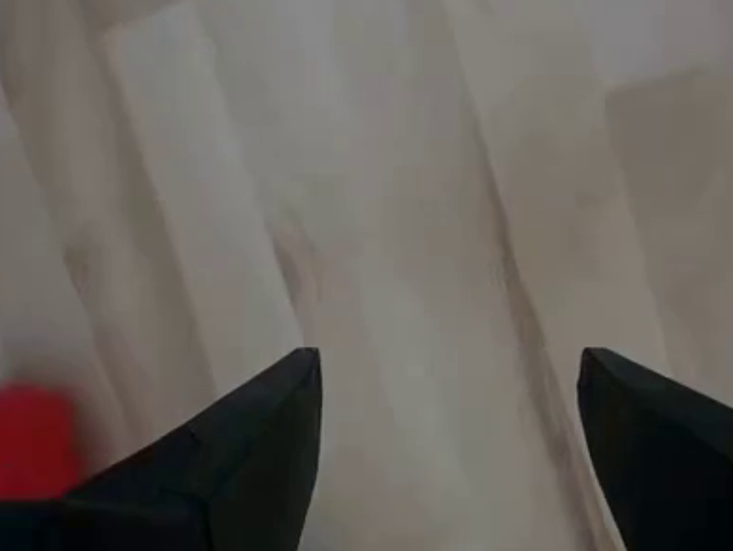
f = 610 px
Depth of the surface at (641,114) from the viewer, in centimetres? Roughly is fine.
22 cm
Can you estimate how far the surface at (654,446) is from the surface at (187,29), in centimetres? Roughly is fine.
23 cm
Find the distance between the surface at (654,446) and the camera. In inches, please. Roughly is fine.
3 in
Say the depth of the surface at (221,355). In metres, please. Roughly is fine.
0.27 m
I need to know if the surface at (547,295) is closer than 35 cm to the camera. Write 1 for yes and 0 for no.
1
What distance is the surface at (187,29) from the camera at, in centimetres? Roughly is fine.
25 cm
